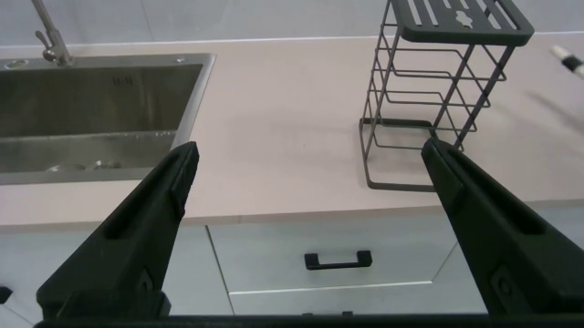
Query: The spot at pixel (471, 21) is how far from the camera?
Result: ~28.5 cm.
Query: Does the spot at pixel (21, 221) or the spot at pixel (274, 22) sit farther from the camera?
Result: The spot at pixel (274, 22).
Query: Tell me: the spot at pixel (31, 262) or the spot at pixel (506, 24), which is nearer the camera?
Result: The spot at pixel (506, 24).
Query: depth from camera for the spot at pixel (217, 122)
Result: ~53.1 cm.
Query: What's the depth to the spot at pixel (276, 115)?
Result: ~54.6 cm.
Query: How far off is the spot at pixel (276, 115) from the spot at pixel (21, 221)?
Result: ~39.2 cm.
Query: How far apart, point to point, are the spot at pixel (471, 21) and the spot at pixel (274, 22)?
Result: ~62.1 cm.
